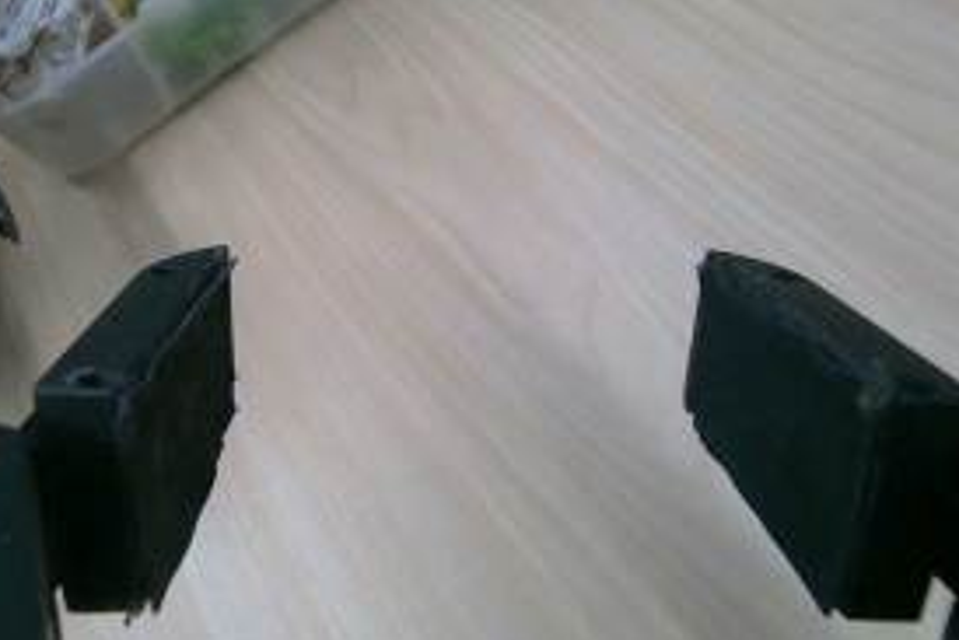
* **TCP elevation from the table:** 11 centimetres
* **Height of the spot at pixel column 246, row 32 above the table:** 2 centimetres
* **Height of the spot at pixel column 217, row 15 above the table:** 3 centimetres
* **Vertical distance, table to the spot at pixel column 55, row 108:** 4 centimetres
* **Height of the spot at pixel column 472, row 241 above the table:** 0 centimetres
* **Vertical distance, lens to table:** 20 centimetres
